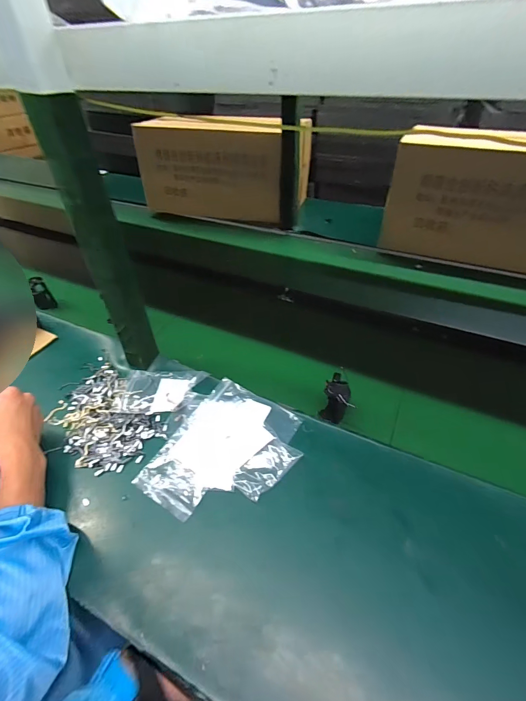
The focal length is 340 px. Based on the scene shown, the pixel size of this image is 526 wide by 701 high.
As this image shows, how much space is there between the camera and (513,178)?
2.547ft

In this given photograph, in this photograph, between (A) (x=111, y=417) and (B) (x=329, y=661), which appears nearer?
(B) (x=329, y=661)

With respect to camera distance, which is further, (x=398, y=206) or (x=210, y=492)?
(x=398, y=206)

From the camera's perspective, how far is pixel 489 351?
0.66m

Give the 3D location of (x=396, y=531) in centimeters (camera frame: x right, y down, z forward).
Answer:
(16.2, 22.0, 40.9)

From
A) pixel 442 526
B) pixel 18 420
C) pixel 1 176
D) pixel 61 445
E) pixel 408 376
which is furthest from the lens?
pixel 1 176

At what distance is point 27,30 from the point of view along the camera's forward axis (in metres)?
0.32

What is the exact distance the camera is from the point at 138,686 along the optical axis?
0.36 meters

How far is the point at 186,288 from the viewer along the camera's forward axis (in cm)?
79.4

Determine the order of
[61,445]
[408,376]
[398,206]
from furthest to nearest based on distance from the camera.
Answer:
[398,206], [408,376], [61,445]

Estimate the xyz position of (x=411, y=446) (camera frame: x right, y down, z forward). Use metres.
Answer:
(0.220, 0.142, 0.499)

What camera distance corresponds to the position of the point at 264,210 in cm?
110.1

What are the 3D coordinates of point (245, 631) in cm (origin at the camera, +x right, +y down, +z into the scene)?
(-1.8, 28.9, 34.7)

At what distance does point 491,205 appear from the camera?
32.31 inches

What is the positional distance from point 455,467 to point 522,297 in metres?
0.65

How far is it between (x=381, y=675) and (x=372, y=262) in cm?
85.9

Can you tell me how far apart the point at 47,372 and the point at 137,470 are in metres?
0.29

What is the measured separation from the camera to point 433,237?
2.930 ft

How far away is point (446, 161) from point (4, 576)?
1080 mm

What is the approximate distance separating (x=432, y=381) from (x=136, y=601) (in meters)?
0.62

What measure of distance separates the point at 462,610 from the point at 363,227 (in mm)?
1009

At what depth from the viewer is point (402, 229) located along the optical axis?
2.969 feet

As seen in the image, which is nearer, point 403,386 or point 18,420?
point 18,420
